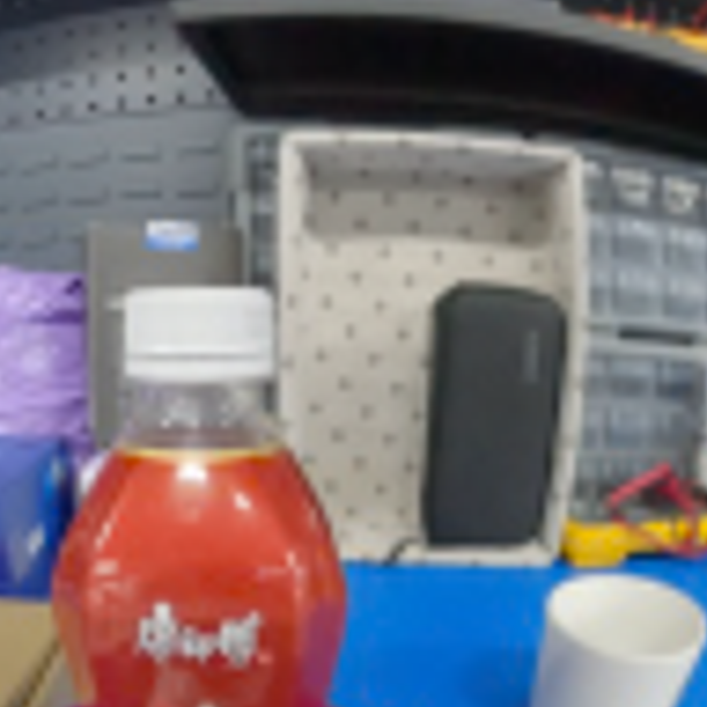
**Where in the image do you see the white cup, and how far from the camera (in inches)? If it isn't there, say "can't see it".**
(614, 673), 9.3 inches

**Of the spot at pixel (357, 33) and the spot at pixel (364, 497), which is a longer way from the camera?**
spot at pixel (364, 497)

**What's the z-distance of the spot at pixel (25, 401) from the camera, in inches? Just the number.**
20.5

